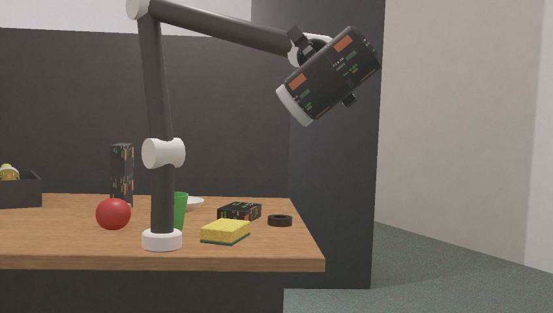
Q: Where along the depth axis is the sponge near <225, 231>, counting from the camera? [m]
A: 1.197
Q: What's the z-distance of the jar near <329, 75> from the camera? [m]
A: 0.747
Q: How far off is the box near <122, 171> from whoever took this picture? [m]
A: 1.480
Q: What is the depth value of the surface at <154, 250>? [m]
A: 1.123
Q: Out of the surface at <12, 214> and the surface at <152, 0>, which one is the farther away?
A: surface at <12, 214>
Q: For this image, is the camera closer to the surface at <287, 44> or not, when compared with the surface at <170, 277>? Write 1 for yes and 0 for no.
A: 1
